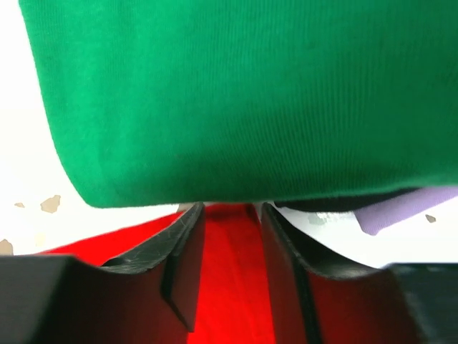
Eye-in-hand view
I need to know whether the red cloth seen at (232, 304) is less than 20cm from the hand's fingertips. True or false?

True.

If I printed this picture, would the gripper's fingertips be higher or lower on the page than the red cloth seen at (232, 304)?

Higher.

